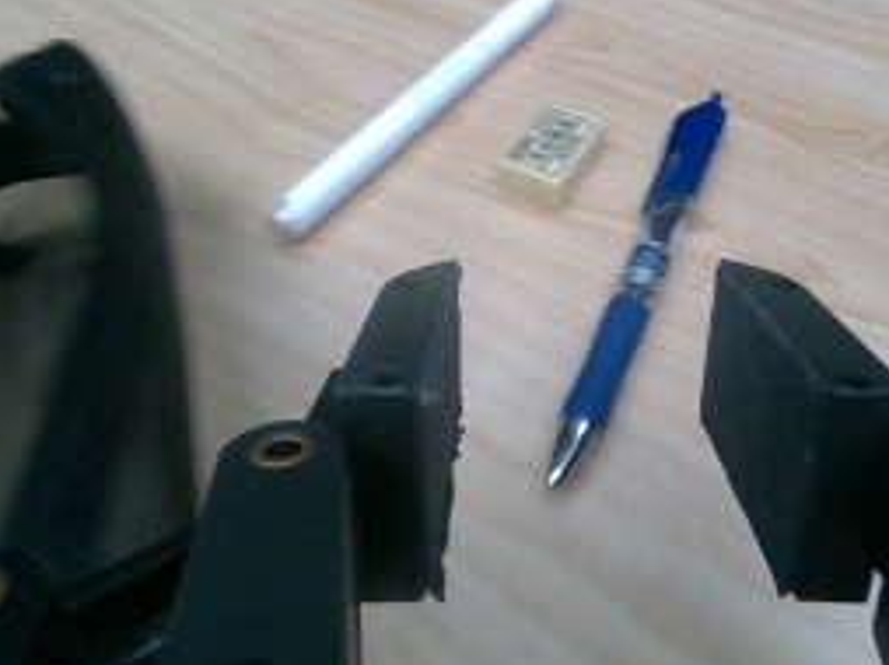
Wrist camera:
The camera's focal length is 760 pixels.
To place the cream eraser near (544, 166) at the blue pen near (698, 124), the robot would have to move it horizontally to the right in the image.
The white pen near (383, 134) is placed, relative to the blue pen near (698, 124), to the left in this shot.
